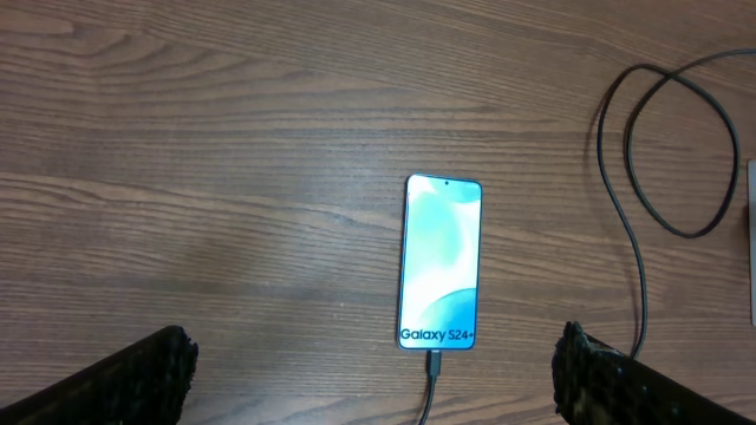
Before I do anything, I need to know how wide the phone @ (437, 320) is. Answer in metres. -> 0.075
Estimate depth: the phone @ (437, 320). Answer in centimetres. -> 34.7
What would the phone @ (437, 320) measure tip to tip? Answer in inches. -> 6.1
